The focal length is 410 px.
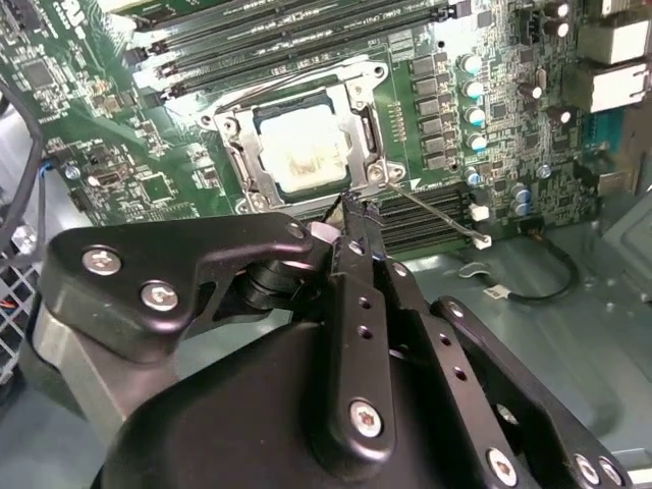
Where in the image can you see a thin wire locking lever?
(439,214)

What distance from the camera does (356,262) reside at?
0.381 ft

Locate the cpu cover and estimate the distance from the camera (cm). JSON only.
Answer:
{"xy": [369, 126], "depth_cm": 21.4}

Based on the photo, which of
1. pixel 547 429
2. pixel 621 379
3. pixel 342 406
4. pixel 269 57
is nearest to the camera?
pixel 342 406

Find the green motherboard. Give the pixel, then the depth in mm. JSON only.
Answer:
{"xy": [509, 102], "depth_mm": 210}

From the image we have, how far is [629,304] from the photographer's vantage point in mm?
185

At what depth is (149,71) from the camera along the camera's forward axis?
0.198m

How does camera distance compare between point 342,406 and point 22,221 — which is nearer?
point 342,406

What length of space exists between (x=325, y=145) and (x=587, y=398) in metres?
0.166

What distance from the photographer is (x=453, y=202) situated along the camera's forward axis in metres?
0.239

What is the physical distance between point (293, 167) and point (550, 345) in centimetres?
15.6

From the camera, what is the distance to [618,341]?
0.179 m

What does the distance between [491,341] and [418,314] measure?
0.084 feet

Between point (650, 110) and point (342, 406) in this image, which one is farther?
point (650, 110)

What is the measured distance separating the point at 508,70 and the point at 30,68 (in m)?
0.242

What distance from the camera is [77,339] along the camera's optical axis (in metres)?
0.065

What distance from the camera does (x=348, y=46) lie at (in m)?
0.196

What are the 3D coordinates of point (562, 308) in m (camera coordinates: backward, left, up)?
(-0.204, -0.121, -0.033)

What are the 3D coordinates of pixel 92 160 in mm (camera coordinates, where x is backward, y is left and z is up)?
(-228, 132, 47)

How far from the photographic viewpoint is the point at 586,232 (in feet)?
0.780
